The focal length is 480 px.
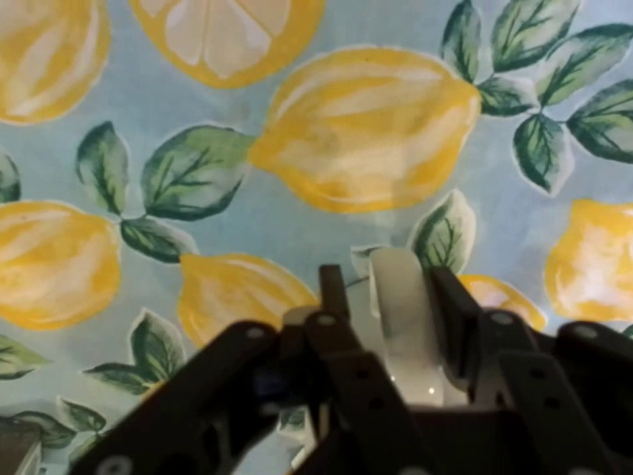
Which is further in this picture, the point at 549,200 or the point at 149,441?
the point at 549,200

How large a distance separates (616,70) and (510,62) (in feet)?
0.129

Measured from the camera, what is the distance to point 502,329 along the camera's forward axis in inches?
4.83

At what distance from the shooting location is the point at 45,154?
0.199m

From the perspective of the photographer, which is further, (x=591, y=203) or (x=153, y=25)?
(x=591, y=203)

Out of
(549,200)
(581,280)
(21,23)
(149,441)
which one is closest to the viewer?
(149,441)

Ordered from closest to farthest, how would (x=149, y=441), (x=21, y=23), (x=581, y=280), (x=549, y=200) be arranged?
(x=149, y=441)
(x=21, y=23)
(x=549, y=200)
(x=581, y=280)

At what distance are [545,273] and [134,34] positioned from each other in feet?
0.664

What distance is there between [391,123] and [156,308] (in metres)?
0.145

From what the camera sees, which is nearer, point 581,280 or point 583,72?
point 583,72

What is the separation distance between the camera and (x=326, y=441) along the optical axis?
8.9cm

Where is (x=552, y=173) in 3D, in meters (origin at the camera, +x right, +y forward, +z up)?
(0.097, 0.203, 0.026)

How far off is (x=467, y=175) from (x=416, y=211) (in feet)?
0.083

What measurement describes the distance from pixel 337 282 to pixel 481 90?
9.6cm

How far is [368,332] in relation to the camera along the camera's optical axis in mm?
195

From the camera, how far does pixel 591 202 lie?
0.209 meters

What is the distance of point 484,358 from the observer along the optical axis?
115 millimetres

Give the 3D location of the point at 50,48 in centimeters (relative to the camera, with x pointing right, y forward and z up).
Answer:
(-9.9, 17.8, 7.1)

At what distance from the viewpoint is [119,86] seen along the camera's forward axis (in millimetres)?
185

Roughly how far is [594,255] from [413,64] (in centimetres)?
12.2

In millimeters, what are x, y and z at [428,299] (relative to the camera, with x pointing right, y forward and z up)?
(38, 166, -21)

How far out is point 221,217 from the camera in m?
0.214

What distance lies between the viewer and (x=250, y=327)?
0.387ft
